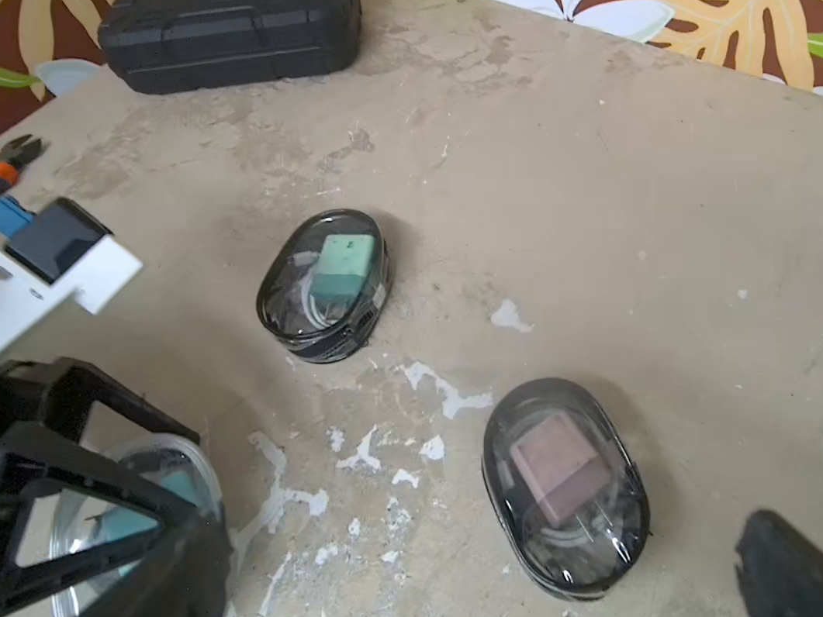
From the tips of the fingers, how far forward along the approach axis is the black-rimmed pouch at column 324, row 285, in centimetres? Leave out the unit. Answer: 25.5
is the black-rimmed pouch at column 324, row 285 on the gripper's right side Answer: no
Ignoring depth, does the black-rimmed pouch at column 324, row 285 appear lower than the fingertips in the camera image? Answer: no
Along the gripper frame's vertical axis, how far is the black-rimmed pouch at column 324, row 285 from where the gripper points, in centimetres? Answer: 10.0 down
